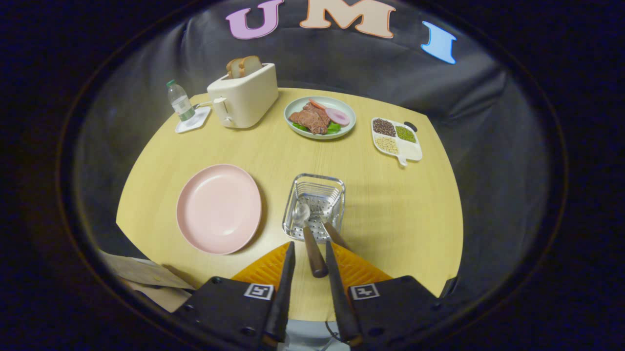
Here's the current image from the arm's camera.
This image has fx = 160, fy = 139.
From the camera's viewpoint, the farther of the spot at [408, 120] and the cream toaster located at [244, 97] is the spot at [408, 120].
From the lens, the round wooden table located at [390, 204] is about 31.8 cm away.
From where the picture was taken, the empty pink plate located at [218, 208] is about 28.3 cm away.
The Euclidean distance from the empty pink plate located at [218, 208] to the cream toaster located at [244, 97] measures 29.4 cm.
